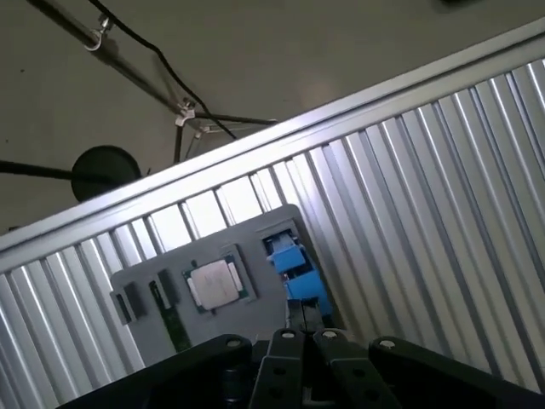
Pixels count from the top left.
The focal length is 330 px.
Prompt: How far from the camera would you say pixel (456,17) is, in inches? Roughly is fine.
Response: roughly 45 in

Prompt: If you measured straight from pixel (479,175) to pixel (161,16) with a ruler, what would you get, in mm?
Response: roughly 1182 mm

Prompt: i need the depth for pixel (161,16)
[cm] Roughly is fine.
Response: roughly 114 cm

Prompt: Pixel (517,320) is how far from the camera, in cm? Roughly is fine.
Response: roughly 34 cm

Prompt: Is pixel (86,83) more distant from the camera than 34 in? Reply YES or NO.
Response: YES

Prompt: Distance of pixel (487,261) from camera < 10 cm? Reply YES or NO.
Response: NO

